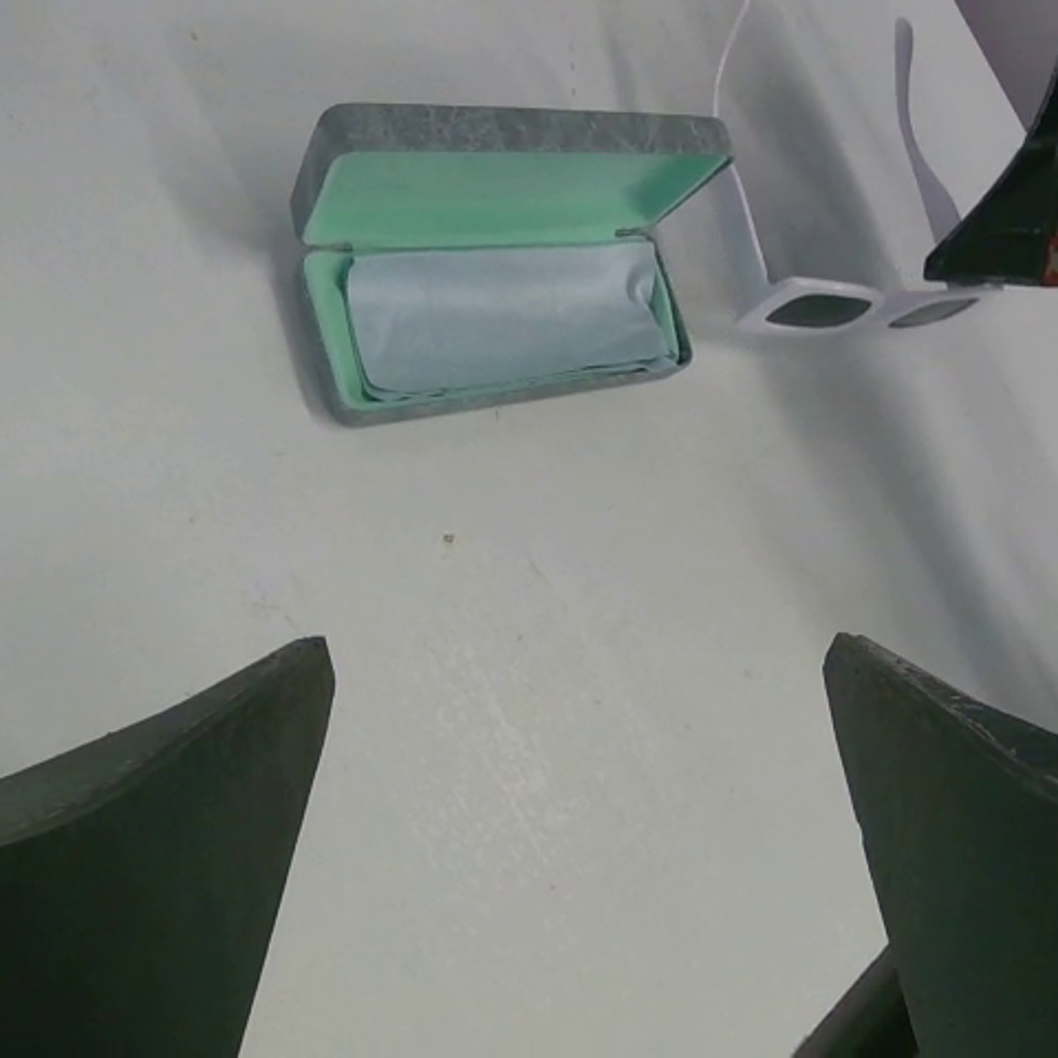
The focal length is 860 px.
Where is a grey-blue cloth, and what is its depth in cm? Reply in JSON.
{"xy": [448, 320], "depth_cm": 34.6}
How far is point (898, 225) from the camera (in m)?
0.502
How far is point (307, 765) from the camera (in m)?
0.137
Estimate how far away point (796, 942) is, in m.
0.356
